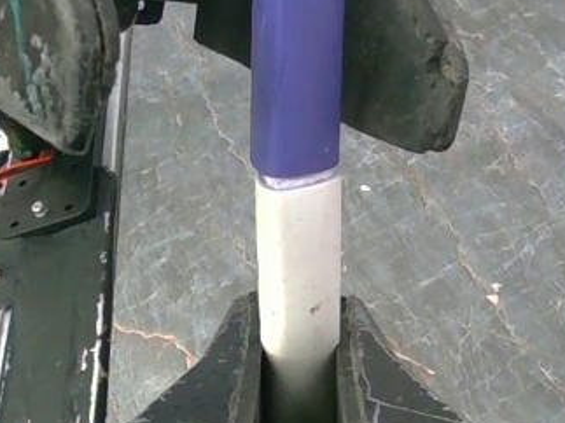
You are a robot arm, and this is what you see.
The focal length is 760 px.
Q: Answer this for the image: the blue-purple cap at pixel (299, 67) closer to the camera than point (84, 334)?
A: yes
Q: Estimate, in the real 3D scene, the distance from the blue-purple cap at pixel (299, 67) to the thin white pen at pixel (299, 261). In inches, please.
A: 1.1 in
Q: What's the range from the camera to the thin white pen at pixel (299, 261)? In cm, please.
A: 10.6 cm
